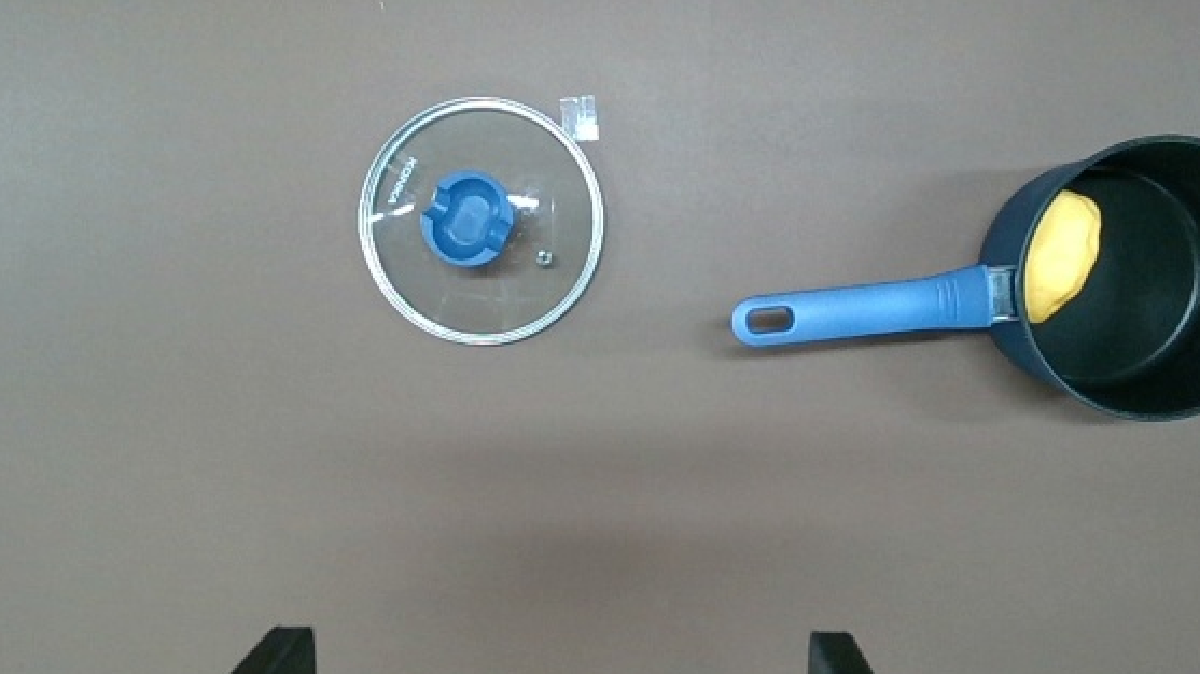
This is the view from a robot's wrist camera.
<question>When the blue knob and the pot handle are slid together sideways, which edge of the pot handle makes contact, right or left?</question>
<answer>left</answer>
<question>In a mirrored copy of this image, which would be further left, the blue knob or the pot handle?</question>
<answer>the pot handle</answer>
